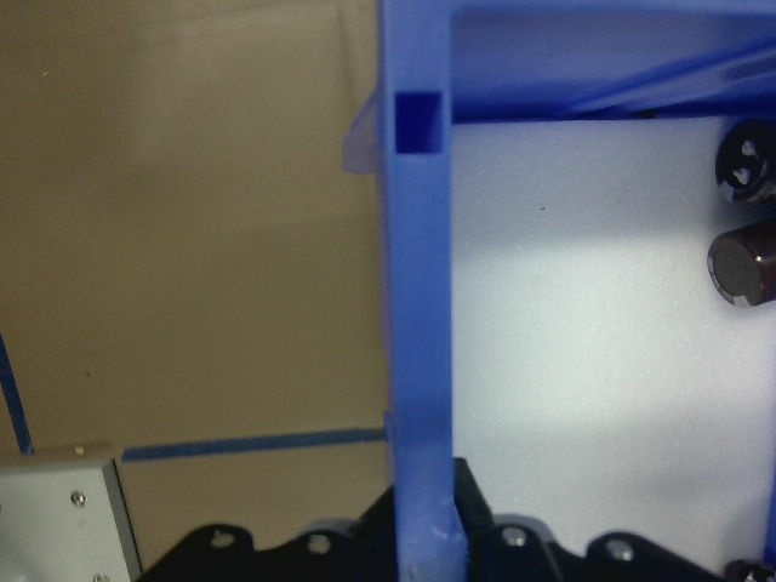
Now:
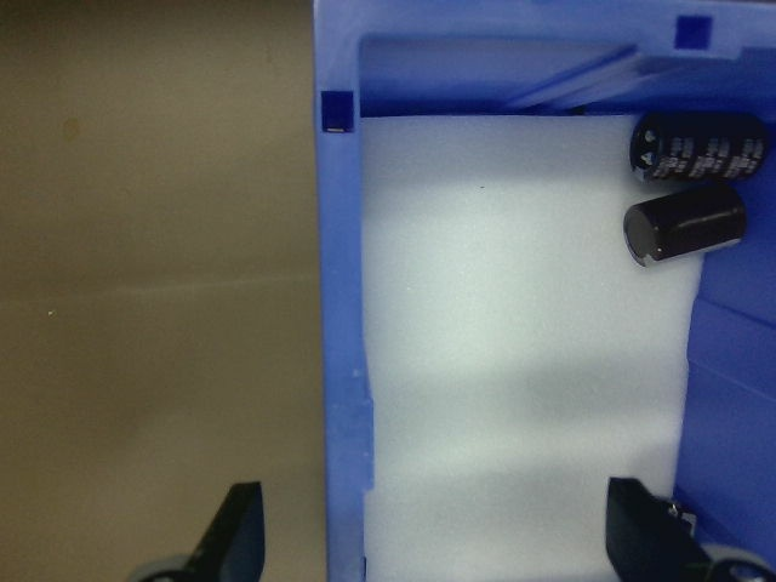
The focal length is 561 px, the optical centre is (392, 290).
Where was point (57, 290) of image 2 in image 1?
[53, 63]
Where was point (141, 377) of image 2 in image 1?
[127, 148]
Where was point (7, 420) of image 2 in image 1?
[18, 191]
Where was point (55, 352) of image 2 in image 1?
[53, 124]
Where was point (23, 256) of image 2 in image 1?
[23, 31]
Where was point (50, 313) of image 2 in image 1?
[48, 86]
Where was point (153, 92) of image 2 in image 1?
out of view
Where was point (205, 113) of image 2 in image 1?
out of view
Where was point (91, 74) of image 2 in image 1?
out of view
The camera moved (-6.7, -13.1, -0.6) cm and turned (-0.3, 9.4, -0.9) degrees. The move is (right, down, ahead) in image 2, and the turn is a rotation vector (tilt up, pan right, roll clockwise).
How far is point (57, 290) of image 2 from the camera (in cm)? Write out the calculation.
Match in image 1: (53, 63)
Lens distortion: small
Without the rotation = (53, 63) rotated by (0.3, -9.4, 0.9) degrees = (-85, 24)
Shift in y = 24 - 290 = -266 px
Pixels from centre = 24 - 290 = -266 px
Depth = (focal length × move down - pixels from centre × move ahead) / shift = (561 × (-13.1) - (-266) × (-0.6)) / (-266) = (-7349.1 - 159.6) / (-266) = -7508.7 / (-266) = 28.2 cm
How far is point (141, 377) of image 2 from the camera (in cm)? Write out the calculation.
Match in image 1: (127, 148)
Lens distortion: small
Without the rotation = (127, 148) rotated by (0.3, -9.4, 0.9) degrees = (6, 125)
Shift in y = 125 - 377 = -252 px
Pixels from centre = 125 - 290 = -165 px
Depth = (focal length × move down - pixels from centre × move ahead) / shift = (561 × (-13.1) - (-165) × (-0.6)) / (-252) = (-7349.1 - 99) / (-252) = -7448.1 / (-252) = 29.6 cm
